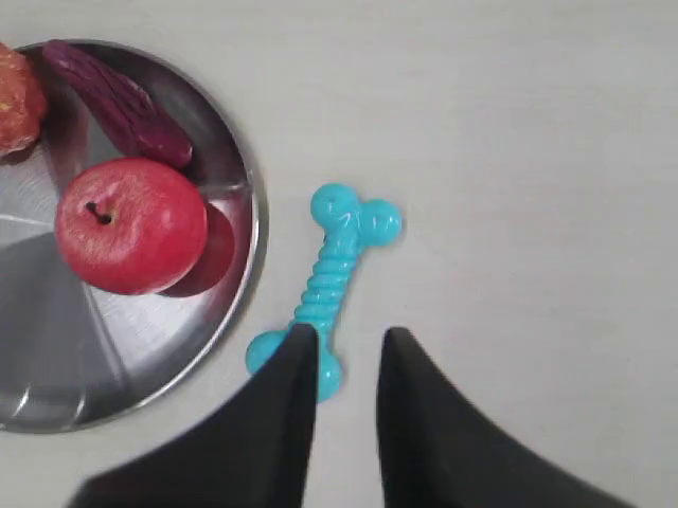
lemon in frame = 0
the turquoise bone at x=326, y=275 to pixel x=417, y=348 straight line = 22.8 centimetres
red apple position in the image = x=132, y=224
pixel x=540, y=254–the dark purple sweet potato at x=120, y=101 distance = 29.1 centimetres
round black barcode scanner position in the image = not in the image
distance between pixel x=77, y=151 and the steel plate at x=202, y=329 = 15.5 centimetres
